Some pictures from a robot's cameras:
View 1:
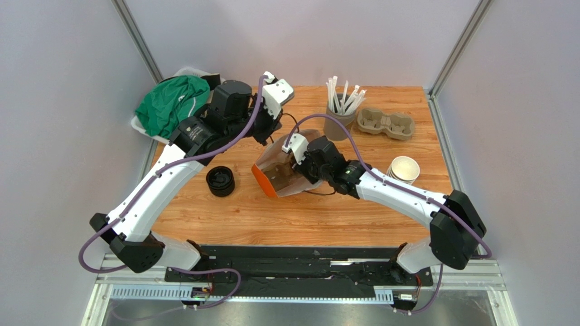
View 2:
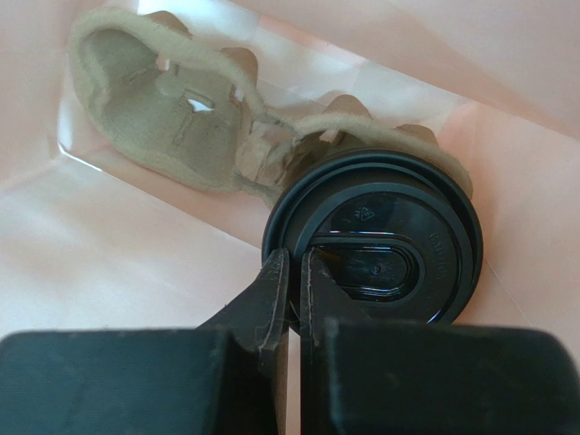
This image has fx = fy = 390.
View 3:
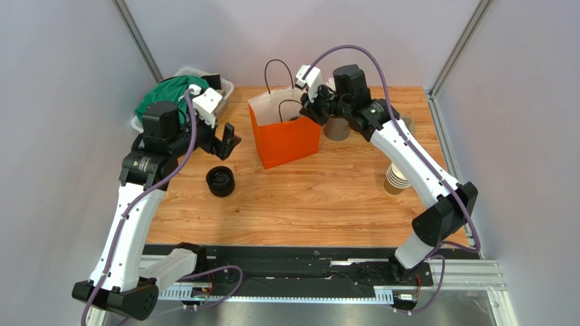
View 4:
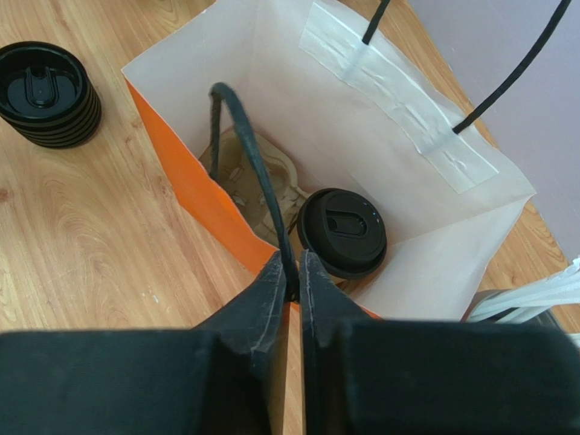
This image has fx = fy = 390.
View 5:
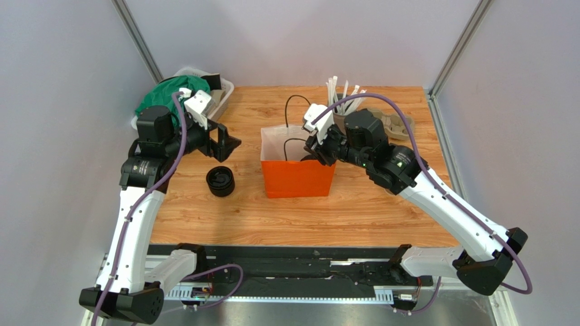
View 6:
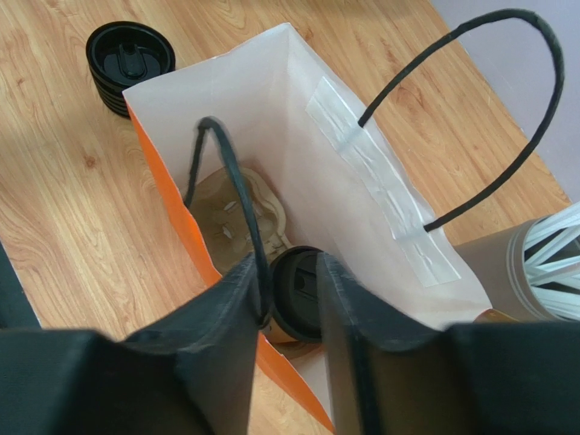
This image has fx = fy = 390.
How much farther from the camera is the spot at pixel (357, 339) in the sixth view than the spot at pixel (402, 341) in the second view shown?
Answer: 1.3 inches.
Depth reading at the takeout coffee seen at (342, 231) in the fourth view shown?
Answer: ~13.5 inches.
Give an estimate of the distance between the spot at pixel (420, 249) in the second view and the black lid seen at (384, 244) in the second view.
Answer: ~0.6 inches.
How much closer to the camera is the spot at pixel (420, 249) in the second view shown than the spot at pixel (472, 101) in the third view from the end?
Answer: 15.9 inches.
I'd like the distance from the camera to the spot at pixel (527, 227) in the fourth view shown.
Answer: ~20.5 inches.
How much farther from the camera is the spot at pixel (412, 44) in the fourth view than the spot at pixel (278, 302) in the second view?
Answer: 18.2 inches.
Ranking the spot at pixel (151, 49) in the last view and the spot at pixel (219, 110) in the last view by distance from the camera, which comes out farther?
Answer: The spot at pixel (151, 49) in the last view.
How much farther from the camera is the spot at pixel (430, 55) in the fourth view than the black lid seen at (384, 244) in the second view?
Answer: 16.2 inches.
